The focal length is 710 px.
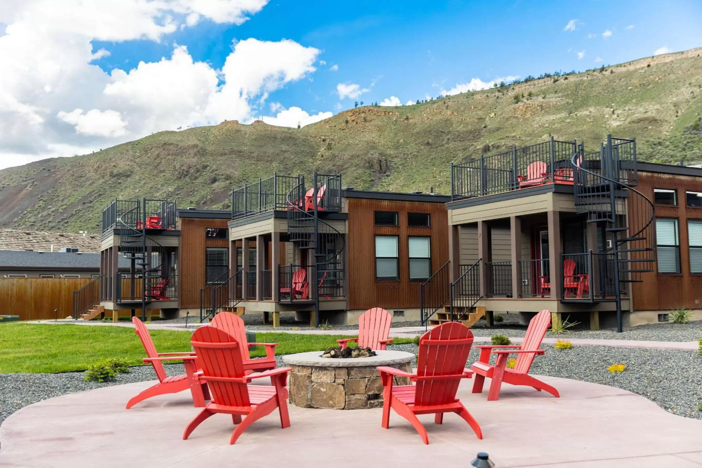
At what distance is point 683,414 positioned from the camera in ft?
22.8

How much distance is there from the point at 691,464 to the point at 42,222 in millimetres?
79268

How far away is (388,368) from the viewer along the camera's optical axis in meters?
6.35

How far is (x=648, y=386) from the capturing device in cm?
854

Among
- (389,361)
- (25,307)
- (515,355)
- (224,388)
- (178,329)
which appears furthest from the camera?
(25,307)

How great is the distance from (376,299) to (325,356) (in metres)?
13.2

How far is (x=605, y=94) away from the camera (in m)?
74.6

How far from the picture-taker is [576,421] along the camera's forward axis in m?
6.54

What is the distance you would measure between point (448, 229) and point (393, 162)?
58370 mm

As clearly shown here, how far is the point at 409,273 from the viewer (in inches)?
839

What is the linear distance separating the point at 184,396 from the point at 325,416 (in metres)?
2.39

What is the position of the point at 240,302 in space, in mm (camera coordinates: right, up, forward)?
(-3418, -2131, 22000)

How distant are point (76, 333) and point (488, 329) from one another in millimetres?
10727

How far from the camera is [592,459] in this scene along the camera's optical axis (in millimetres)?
5039

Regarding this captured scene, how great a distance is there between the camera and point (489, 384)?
9234 millimetres

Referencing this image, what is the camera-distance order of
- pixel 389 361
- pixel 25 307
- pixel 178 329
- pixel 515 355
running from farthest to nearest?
1. pixel 25 307
2. pixel 178 329
3. pixel 515 355
4. pixel 389 361

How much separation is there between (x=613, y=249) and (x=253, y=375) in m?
11.4

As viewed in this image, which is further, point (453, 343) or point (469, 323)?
point (469, 323)

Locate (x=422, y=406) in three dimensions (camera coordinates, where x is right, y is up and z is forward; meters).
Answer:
(0.61, -1.47, 6.03)

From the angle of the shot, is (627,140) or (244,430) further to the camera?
(627,140)

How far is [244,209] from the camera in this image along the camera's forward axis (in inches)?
896

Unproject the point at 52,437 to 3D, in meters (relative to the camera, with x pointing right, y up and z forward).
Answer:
(-2.56, -1.75, 6.07)

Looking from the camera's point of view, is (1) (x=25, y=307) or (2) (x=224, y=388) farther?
(1) (x=25, y=307)
